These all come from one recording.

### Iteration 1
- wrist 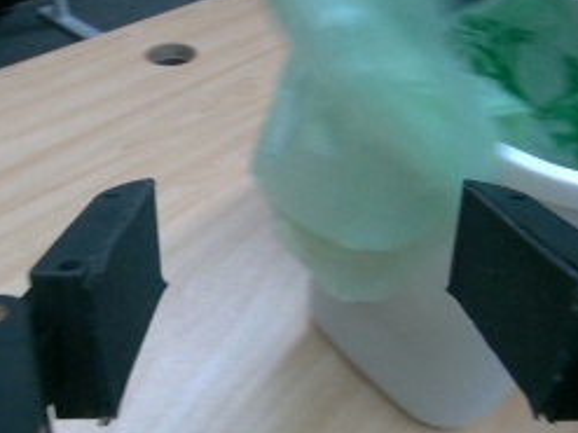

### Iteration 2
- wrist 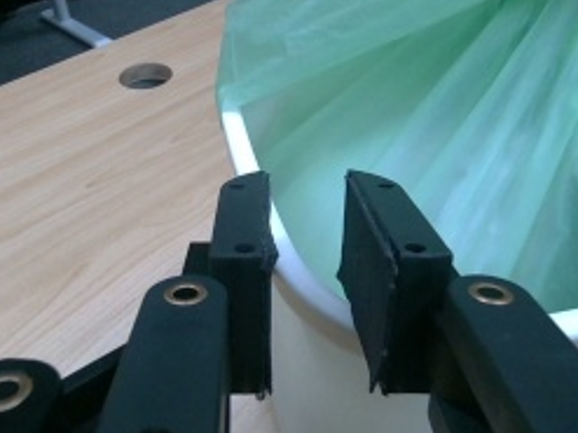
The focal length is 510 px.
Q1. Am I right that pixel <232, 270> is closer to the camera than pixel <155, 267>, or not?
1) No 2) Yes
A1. 2

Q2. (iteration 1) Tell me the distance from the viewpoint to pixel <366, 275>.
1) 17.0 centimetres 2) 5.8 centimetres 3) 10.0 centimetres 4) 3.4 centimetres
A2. 1

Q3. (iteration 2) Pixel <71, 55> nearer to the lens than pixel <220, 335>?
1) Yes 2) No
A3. 2

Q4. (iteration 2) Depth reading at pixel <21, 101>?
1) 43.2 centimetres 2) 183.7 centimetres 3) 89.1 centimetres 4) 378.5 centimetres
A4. 1

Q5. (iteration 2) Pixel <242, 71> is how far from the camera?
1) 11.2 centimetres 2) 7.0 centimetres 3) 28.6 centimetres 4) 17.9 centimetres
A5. 4

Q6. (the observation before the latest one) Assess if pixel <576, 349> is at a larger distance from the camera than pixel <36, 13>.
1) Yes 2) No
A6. 2

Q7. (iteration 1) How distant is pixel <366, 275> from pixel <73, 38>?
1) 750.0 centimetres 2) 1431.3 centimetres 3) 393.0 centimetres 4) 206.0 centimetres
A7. 4

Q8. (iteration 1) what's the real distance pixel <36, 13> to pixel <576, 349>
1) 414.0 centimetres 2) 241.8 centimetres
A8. 2

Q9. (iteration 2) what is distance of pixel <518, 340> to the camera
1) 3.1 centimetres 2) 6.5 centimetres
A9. 2

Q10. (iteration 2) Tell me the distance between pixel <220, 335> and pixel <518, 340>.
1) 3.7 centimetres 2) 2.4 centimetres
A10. 1

